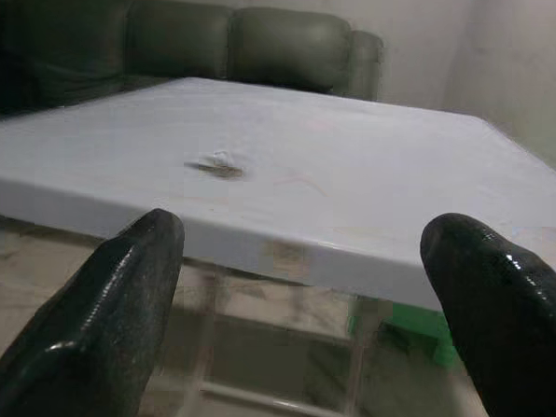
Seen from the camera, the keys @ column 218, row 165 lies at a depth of 424 mm.
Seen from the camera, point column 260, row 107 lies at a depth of 760 mm.
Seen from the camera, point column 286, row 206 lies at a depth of 351 mm.
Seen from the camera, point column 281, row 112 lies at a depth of 743 mm.
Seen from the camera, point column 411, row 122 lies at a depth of 775 mm.
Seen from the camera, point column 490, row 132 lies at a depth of 747 mm.
